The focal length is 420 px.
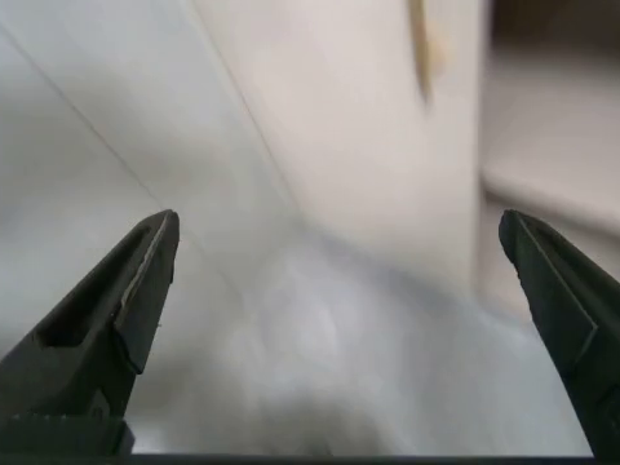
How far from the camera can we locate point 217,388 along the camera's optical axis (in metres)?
0.900

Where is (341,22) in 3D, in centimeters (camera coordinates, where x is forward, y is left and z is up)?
(40.9, -3.0, 20.1)

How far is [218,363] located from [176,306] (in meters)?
0.194

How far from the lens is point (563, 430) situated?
671mm

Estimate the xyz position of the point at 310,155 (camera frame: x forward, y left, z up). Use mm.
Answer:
(687, -1, 123)

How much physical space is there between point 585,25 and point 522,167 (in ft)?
0.906

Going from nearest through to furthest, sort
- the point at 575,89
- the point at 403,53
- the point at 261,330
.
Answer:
1. the point at 403,53
2. the point at 575,89
3. the point at 261,330

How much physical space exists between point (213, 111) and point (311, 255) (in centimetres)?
43.3

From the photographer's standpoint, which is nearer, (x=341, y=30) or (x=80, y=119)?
(x=341, y=30)

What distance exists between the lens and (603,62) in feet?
1.792

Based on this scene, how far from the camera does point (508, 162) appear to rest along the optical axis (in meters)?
0.498

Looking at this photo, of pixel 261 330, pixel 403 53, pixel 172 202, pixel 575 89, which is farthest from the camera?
pixel 261 330

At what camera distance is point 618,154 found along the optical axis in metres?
0.467

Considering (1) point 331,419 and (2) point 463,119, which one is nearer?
(2) point 463,119

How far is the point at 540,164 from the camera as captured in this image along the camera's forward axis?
486 mm

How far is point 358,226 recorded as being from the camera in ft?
2.565

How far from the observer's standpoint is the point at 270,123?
0.689 metres

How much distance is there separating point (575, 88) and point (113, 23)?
1.906 ft

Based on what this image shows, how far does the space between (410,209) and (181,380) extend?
0.627 metres

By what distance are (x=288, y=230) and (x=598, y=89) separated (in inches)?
24.70

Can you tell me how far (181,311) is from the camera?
2.729 ft

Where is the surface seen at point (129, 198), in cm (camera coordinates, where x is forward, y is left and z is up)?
(64.8, 27.2, 5.2)
